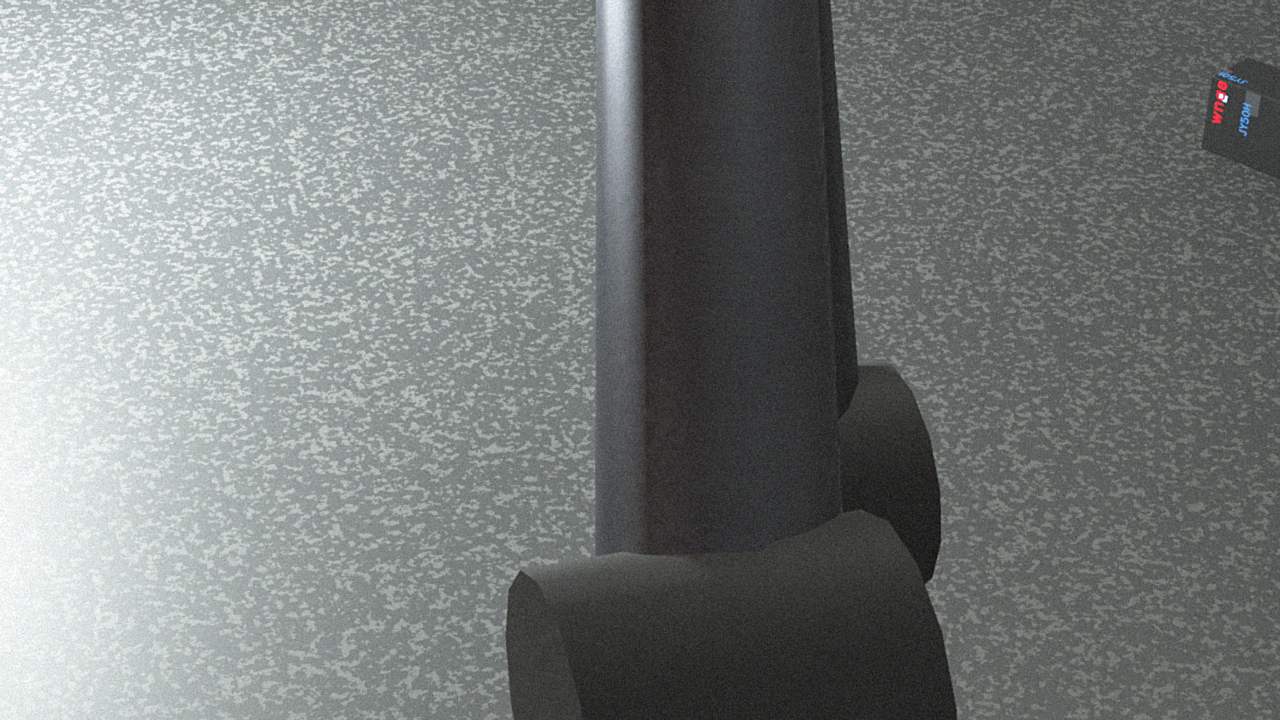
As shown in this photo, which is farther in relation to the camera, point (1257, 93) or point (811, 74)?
point (1257, 93)

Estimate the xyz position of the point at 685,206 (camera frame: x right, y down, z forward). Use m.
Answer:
(0.011, -0.036, 0.594)

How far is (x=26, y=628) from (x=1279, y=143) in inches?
26.19

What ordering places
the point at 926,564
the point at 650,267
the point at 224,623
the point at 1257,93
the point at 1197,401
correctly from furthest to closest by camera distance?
the point at 1257,93, the point at 1197,401, the point at 224,623, the point at 926,564, the point at 650,267

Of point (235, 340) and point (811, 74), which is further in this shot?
point (235, 340)

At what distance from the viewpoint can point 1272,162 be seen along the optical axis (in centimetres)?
127.7

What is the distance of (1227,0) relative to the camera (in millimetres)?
1459

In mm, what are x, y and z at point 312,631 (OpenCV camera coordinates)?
(-124, 103, 963)

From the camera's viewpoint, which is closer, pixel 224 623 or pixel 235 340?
pixel 224 623

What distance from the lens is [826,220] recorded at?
619 mm

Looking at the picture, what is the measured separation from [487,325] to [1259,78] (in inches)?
16.64

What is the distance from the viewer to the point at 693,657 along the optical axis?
1.735 ft

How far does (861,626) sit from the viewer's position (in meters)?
0.539

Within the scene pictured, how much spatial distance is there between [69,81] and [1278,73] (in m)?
0.629

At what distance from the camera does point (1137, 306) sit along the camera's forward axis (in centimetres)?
117.3

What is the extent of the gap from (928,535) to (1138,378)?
37.7 cm

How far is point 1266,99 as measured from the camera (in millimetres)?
1265

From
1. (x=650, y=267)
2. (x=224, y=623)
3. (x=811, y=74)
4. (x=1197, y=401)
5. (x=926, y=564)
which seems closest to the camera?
(x=650, y=267)

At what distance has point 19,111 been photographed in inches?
51.89

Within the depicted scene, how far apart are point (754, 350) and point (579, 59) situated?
0.823m

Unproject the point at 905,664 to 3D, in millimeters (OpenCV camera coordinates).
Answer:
(56, 64, 538)

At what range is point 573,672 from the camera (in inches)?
20.59
